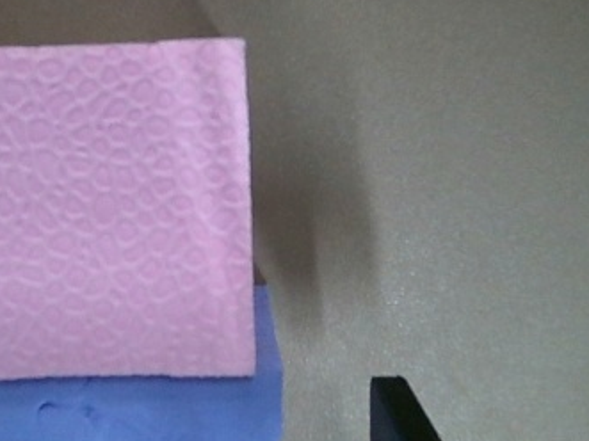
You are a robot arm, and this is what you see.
Operator: How far is the pink block at (80, 173) from the fingertips, broken down into sideways, up-down and forward-back (cm)? Round it. Count right and up and forward as positive.
Robot: (-1, 6, -4)
